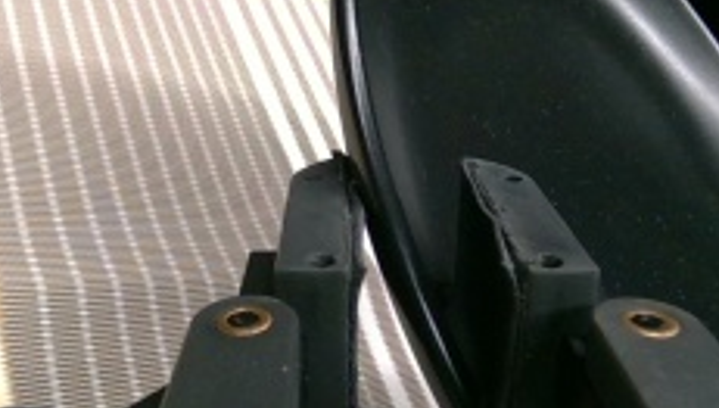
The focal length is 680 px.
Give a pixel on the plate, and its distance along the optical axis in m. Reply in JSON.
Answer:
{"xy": [561, 48], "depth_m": 0.211}

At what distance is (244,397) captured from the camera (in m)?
0.061

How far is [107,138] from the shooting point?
27.4 centimetres

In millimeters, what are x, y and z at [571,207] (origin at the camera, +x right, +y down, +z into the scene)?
(59, 1, 188)

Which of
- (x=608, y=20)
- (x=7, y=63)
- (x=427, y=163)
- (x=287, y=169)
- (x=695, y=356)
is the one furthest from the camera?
(x=287, y=169)

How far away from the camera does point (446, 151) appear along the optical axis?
0.538 feet

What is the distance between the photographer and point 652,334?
6.9cm

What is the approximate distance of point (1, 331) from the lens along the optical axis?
202 millimetres

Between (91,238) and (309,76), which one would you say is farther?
(309,76)

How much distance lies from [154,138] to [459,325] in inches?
8.88

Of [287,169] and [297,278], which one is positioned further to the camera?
[287,169]

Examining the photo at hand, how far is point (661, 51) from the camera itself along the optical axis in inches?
9.27

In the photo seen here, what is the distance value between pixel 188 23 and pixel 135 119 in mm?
90

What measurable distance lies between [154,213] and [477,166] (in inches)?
7.47

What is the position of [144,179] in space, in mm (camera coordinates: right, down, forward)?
(-88, -10, 274)

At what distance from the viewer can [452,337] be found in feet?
0.305

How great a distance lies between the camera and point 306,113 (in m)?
0.382

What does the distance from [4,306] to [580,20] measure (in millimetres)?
204
